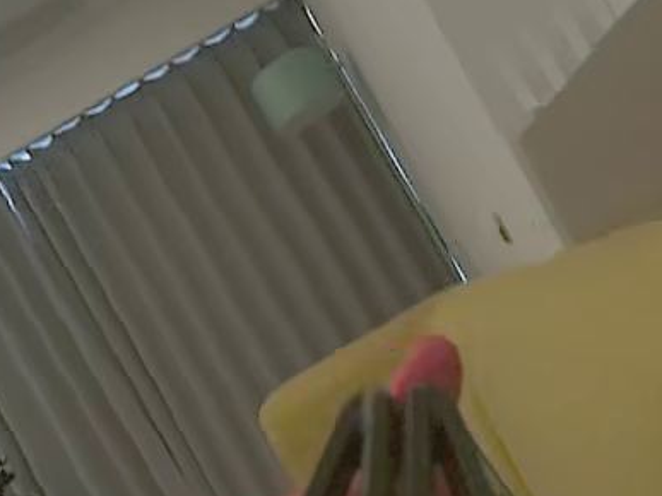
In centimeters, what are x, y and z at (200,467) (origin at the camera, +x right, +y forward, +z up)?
(-56.3, 362.8, -95.5)

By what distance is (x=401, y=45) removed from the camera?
2.205 metres

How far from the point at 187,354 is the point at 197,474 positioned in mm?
522

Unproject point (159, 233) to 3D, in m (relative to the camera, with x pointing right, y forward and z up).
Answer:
(-0.733, 3.745, 0.055)

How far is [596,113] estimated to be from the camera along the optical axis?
1.206 m

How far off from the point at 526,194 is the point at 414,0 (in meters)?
0.456

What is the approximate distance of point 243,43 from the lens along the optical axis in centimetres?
382.1

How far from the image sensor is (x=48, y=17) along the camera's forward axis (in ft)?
11.790

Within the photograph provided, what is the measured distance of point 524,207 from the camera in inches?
72.57

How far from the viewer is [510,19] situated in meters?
1.692

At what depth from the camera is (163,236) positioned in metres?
3.742

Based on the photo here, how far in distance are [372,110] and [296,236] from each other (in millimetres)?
639

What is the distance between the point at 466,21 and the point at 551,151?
0.367 metres

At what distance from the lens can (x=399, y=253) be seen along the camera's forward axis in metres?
3.653

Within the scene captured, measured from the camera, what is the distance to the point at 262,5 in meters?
3.782

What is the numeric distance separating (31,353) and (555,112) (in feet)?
9.722

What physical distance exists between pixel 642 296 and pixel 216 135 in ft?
11.067

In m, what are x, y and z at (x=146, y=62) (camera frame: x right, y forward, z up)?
(-0.781, 3.792, 0.782)
